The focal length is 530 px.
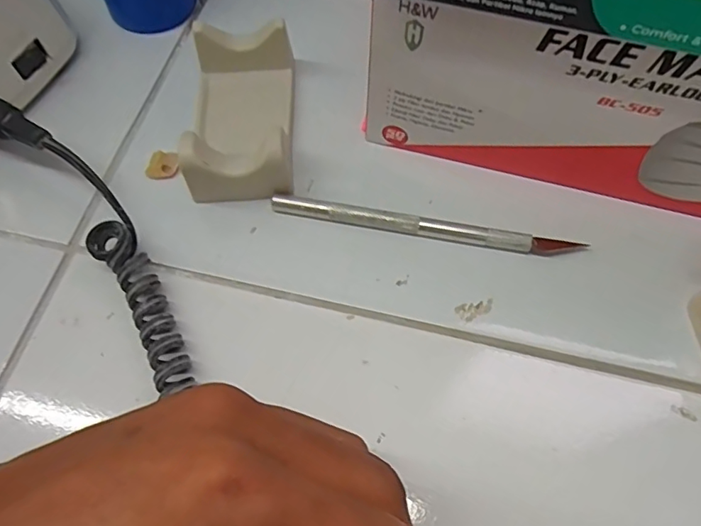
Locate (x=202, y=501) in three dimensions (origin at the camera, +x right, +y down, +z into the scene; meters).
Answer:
(-0.032, 0.051, 0.111)

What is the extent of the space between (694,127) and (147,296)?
221 millimetres

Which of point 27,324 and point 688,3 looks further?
point 27,324

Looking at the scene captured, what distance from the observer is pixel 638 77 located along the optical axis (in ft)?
0.619

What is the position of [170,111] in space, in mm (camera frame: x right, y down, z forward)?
(-96, -81, 281)

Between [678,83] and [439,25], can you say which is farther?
[439,25]

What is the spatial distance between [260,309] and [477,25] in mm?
147

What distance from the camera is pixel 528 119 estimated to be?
25.3 centimetres

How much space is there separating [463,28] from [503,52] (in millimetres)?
23

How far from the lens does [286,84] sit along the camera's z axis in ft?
0.886

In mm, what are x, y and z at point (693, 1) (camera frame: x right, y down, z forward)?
(98, -75, 156)

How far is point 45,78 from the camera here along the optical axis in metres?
0.266

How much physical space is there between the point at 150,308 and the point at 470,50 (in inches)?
6.69

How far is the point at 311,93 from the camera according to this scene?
0.283 meters

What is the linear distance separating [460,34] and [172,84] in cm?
15.3

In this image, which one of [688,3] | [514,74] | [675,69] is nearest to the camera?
[688,3]

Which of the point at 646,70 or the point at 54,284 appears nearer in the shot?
the point at 646,70

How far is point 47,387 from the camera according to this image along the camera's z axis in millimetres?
212

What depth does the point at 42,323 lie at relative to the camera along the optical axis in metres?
0.216

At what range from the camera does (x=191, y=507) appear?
4.34 inches

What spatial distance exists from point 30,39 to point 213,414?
0.730 ft

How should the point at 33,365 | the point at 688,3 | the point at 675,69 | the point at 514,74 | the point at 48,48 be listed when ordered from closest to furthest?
the point at 688,3
the point at 675,69
the point at 33,365
the point at 514,74
the point at 48,48

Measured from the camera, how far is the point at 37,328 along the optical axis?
215 mm
